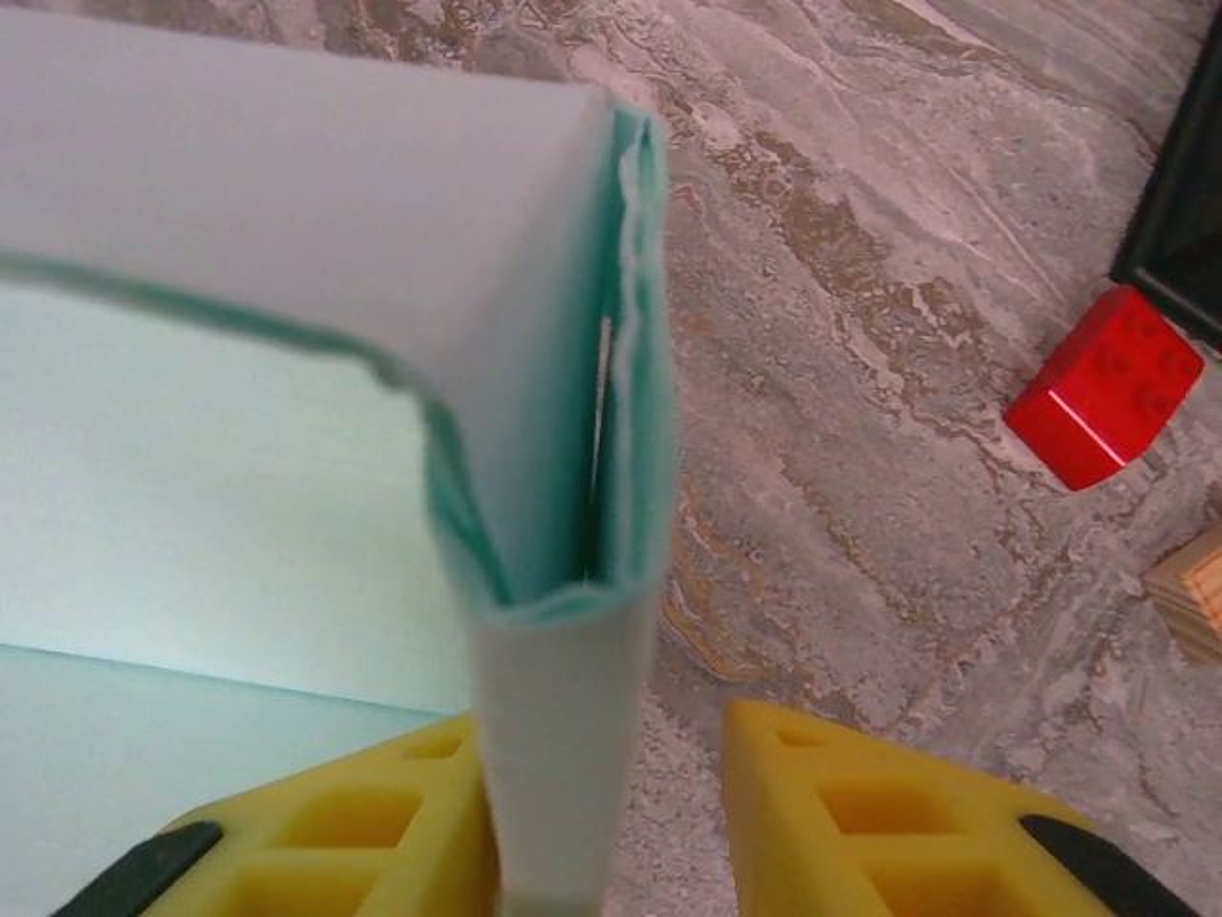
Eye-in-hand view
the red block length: 2.2 in.
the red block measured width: 1.4 in.
